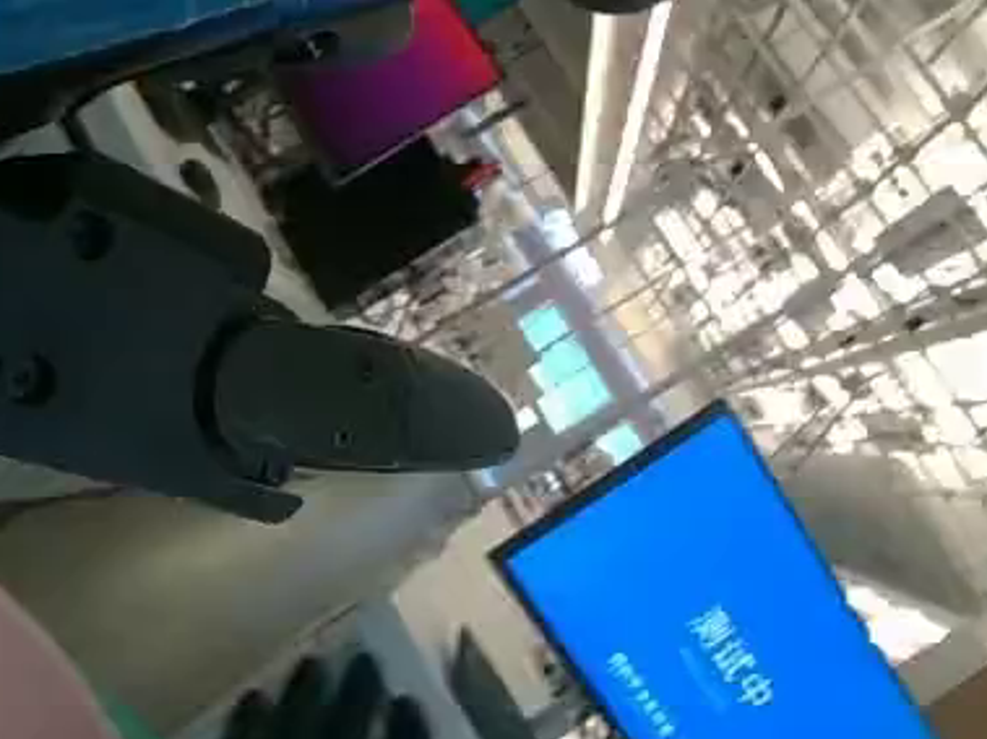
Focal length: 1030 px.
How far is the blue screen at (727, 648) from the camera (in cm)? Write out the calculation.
Actual size: about 30.8 cm
Edges: (611, 726), (834, 577)
Apparent size = sqrt((834 - 611)^2 + (726 - 577)^2) = 268 px
Distance from the camera = focal length * actual size / apparent size = 1030 * 30.8 / 268 = 118.4 cm
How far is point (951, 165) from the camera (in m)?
4.249
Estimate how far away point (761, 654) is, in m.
1.161
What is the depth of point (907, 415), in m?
5.466
